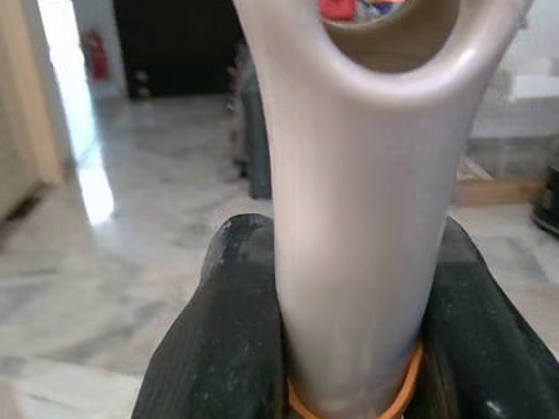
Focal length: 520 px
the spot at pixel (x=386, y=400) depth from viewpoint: 7.1 cm
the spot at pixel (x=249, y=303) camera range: 6.8 cm
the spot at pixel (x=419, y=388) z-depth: 7.0 cm
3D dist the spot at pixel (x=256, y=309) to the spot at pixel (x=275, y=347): 0.6 cm
